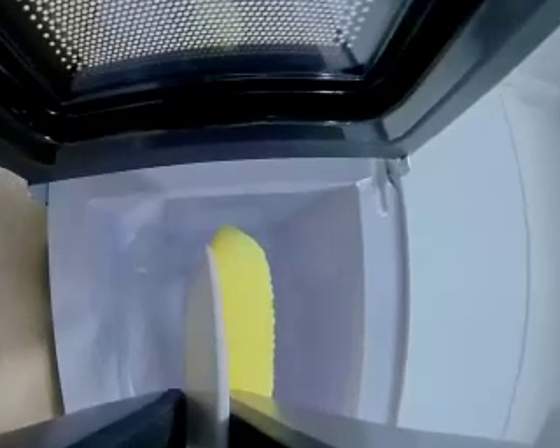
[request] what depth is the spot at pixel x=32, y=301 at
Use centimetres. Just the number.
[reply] 10.5
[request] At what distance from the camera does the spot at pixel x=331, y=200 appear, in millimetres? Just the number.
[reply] 174
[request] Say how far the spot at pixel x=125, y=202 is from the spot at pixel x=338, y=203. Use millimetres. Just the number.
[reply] 132
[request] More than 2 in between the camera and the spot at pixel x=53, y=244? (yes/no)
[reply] Yes.
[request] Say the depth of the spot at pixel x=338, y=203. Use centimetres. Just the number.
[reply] 17.4
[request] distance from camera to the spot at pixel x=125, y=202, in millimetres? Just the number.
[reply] 141
